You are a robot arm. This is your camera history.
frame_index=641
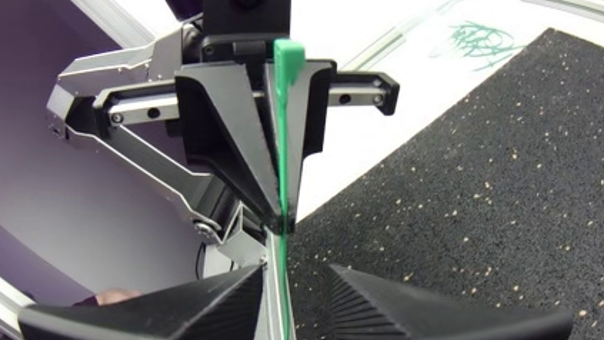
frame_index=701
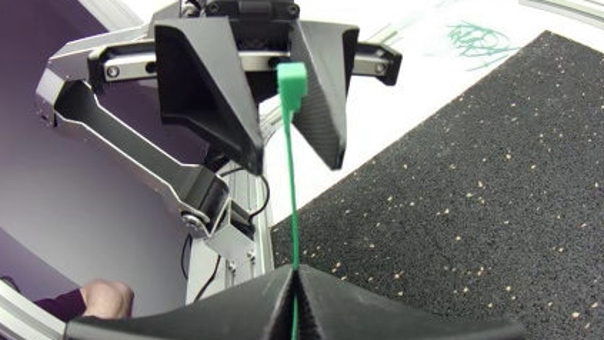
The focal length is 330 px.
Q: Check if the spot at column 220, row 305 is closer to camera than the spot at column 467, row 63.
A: yes
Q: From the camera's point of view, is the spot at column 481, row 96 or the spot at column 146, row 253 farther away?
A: the spot at column 146, row 253
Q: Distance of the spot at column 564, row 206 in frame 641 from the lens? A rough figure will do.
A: approximately 9 inches
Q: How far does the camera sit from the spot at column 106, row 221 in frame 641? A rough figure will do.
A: approximately 53 inches
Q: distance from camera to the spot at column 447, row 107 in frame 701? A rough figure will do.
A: approximately 17 inches
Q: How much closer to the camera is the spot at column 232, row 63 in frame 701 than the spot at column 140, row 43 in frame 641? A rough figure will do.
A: 21 inches
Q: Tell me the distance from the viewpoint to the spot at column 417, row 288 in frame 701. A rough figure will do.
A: approximately 12 inches
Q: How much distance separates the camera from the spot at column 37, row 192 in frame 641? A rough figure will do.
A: approximately 43 inches
